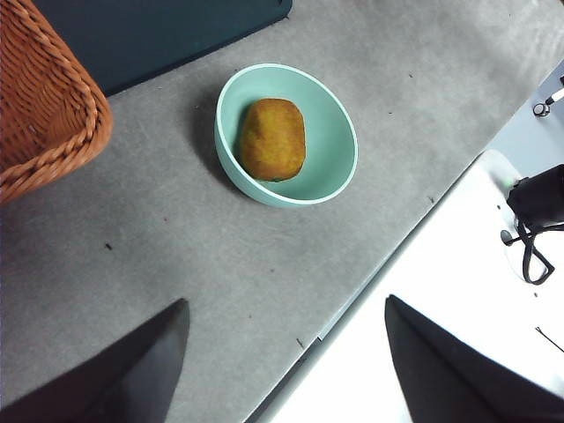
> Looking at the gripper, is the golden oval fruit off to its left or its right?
left
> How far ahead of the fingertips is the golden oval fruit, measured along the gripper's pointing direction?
about 208 millimeters
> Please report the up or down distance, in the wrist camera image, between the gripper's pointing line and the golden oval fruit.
up by 15 millimeters
